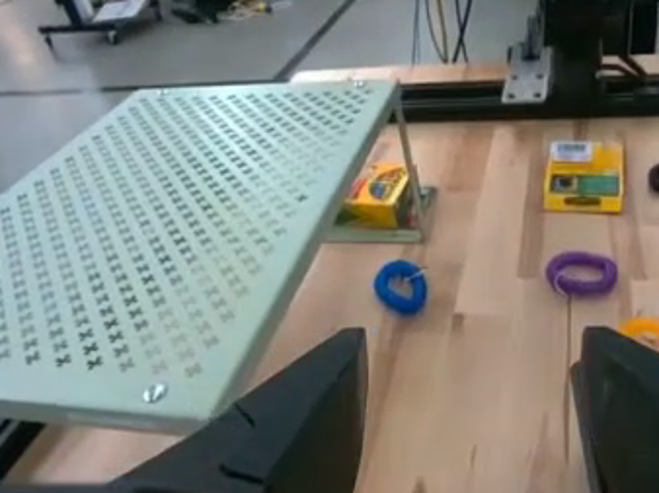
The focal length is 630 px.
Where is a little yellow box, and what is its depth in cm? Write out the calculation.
Position in the image: (585, 162)
Edge pixels: (546, 175), (622, 178)
Size in the image = √((622 − 546)² + (178 − 175)²) = 76 px
Physical size ≈ 7.2 cm
Depth = focal length × physical size ÷ size in the image = 630 × 7.2 ÷ 76 = 59.7 cm
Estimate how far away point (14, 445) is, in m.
0.424
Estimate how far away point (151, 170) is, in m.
0.412
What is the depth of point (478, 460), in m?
0.383
